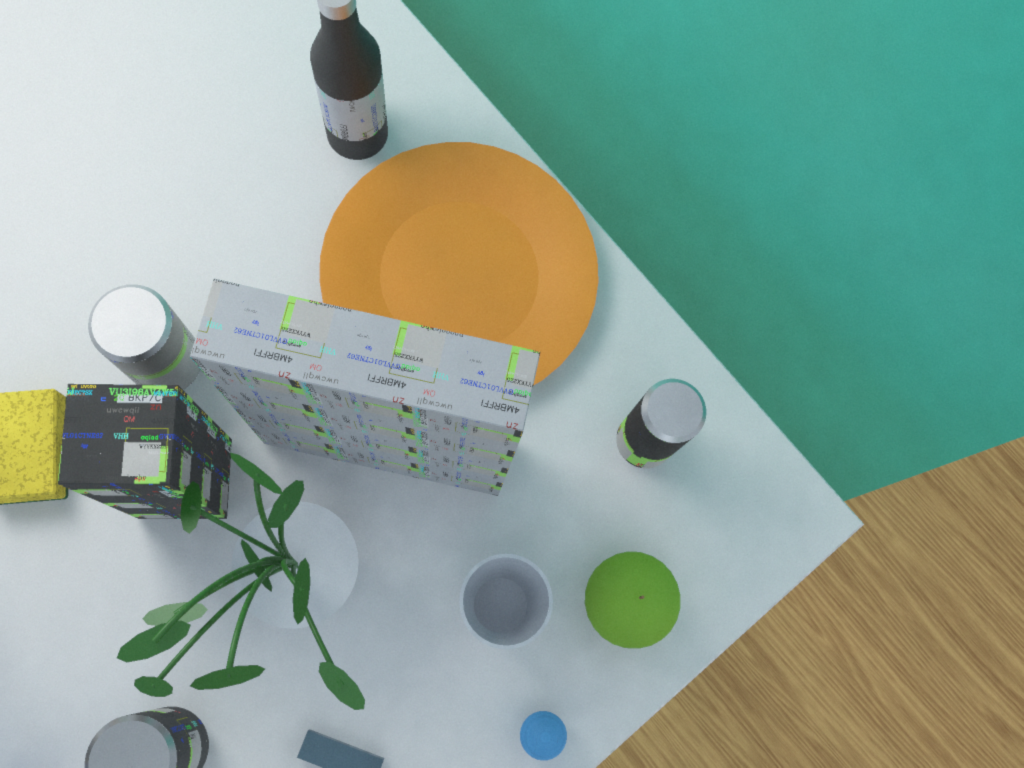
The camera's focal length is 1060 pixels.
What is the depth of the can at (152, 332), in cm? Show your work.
True size ≈ 6.1 cm
Endpoints: (118, 367), (173, 312)
Size in pixels = √((173 - 118)² + (367 - 312)²) = 78 px
Depth = focal length × true size / size in pixels = 1060 × 6.1 / 78 = 82.9 cm
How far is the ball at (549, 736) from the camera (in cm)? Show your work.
True size ≈ 3.8 cm
Endpoints: (520, 736), (566, 736)
Size in pixels = 566 - 520 = 46 px
Depth = focal length × true size / size in pixels = 1060 × 3.8 / 46 = 87.6 cm
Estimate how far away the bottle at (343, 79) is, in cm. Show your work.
True size ≈ 5.7 cm
Endpoints: (315, 82), (382, 75)
Size in pixels = √((382 - 315)² + (82 - 75)²) = 67 px
Depth = focal length × true size / size in pixels = 1060 × 5.7 / 67 = 90.2 cm
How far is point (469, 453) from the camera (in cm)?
78.8
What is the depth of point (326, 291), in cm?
97.7
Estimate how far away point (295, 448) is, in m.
0.944
